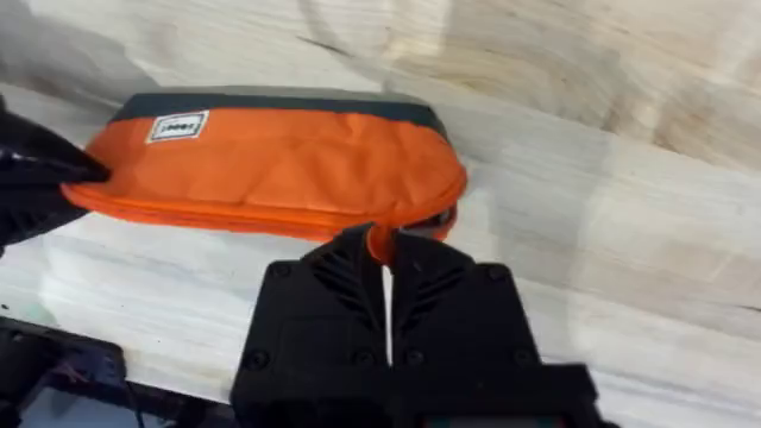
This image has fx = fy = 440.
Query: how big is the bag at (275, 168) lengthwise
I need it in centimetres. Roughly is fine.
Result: 23 cm
